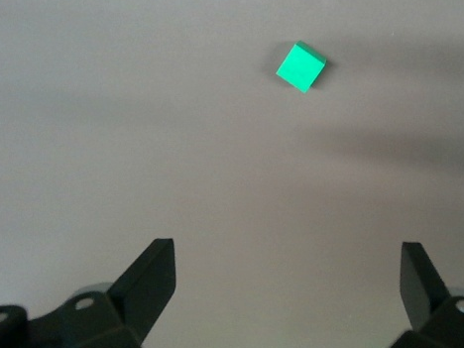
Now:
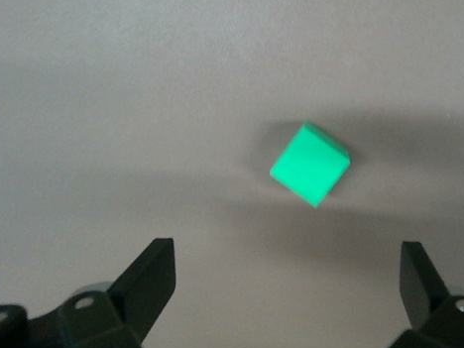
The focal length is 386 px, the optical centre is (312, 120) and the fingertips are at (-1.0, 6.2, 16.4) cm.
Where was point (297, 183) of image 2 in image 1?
[293, 79]
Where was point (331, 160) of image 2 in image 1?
[313, 64]
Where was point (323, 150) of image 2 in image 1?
[308, 58]
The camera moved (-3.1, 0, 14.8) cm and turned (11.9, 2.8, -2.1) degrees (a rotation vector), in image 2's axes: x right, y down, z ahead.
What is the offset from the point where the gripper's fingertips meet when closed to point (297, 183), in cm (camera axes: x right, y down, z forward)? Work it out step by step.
Same point in image 1: (293, 79)
Lens distortion: small
Without the rotation = (293, 79) rotated by (-11.9, -2.8, 2.1) degrees = (274, 158)
Parallax in y = 158 - 183 = -25 px
Pixels from centre = 158 - 120 = 38 px
Depth = (focal length * move down - pixels from centre * move ahead) / parallax = (386 * 0 - 38 * 14.8) / (-25) = (0 - 562.4) / (-25) = -562.4 / (-25) = 22.5 cm
Right of the camera = (x - centre x) * depth / focal length = (297 - 312) * 22.5 / 386 = -0.9 cm
Down from the camera = (y - centre y) * depth / focal length = (183 - 120) * 22.5 / 386 = 3.7 cm
From the fingertips = (right, down, depth) - fingertips = (-0.9, 3.7, 22.5) - (-1.0, 6.2, 16.4) = (0.1, -2.5, 6.1) cm
Between the fingers? no
